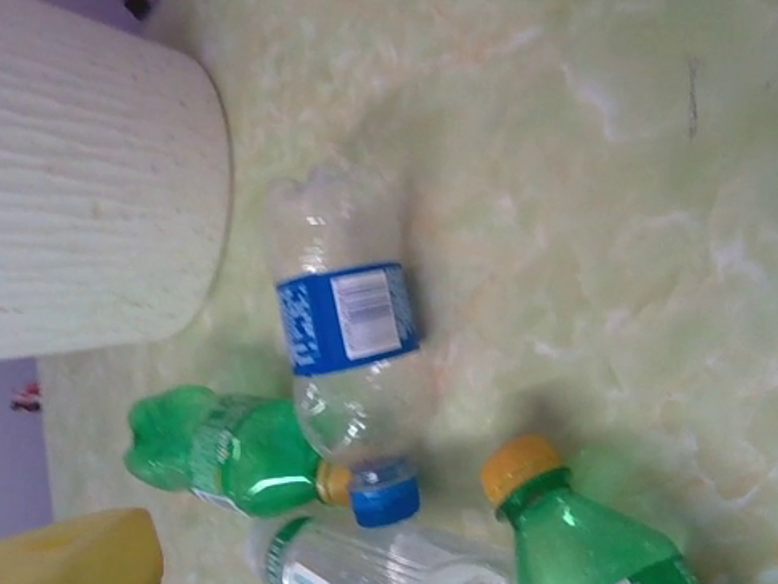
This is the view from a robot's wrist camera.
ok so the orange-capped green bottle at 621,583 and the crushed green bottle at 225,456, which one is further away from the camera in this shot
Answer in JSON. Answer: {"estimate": "crushed green bottle"}
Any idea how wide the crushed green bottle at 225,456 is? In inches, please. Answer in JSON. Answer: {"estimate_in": 2.2}
